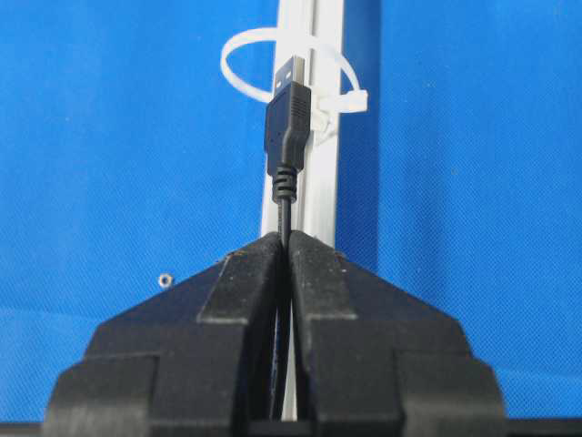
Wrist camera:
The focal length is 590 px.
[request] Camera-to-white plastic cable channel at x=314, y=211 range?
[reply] About 23.7 centimetres.
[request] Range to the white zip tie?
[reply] About 23.6 centimetres.
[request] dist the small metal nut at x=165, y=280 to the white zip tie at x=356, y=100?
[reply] About 10.9 centimetres.
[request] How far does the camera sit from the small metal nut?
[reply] About 25.0 centimetres.
